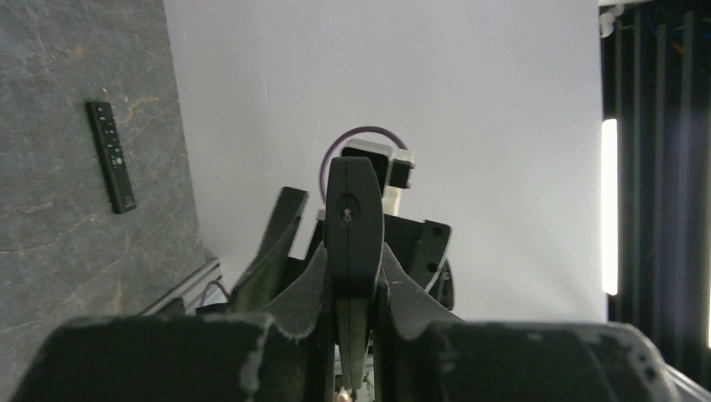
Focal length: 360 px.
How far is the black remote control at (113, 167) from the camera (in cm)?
47.6
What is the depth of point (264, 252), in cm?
23.0
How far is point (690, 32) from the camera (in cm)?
171.3
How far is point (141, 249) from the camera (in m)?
0.55
